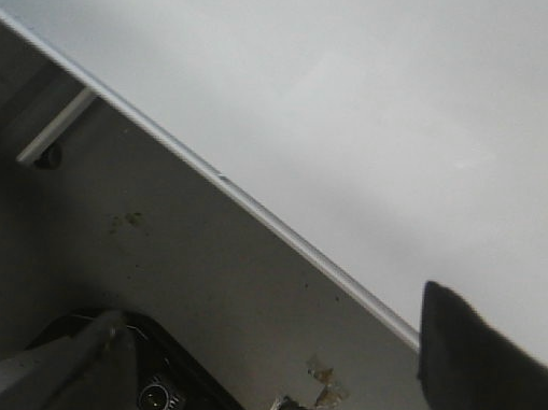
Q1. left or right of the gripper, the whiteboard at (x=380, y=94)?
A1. right

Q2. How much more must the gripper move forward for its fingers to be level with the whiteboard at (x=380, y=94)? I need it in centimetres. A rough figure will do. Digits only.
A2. 22

